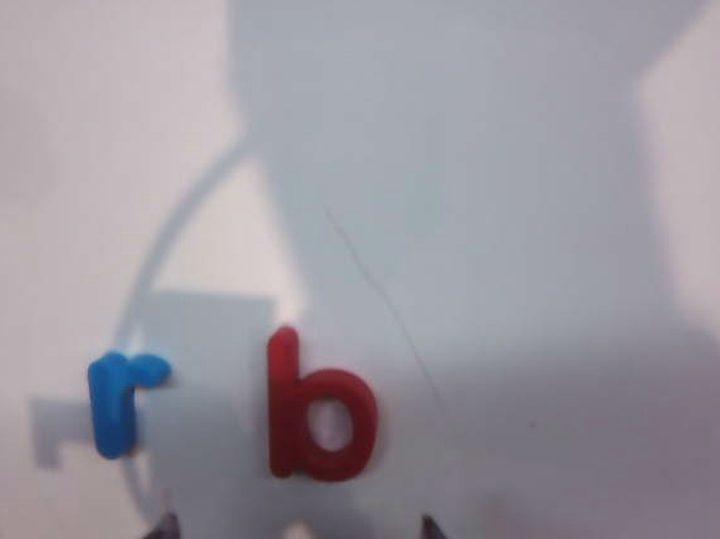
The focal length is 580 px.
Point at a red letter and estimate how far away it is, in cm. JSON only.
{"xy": [294, 448], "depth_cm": 12.5}
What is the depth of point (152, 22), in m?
0.114
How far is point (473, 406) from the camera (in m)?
0.122
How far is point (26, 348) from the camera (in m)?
0.135
